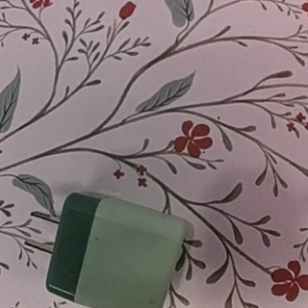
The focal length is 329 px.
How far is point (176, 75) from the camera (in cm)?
13.7
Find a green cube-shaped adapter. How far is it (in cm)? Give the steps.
Location: (118, 258)
Opposite edges: (55, 237), (173, 274)
Apparent size = √((173 − 55)² + (274 − 237)²) = 124 px
Physical size ≈ 4.4 cm
Depth = focal length × physical size ÷ apparent size = 329 × 4.4 ÷ 124 = 11.7 cm
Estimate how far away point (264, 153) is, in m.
0.129
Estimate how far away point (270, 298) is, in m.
0.125
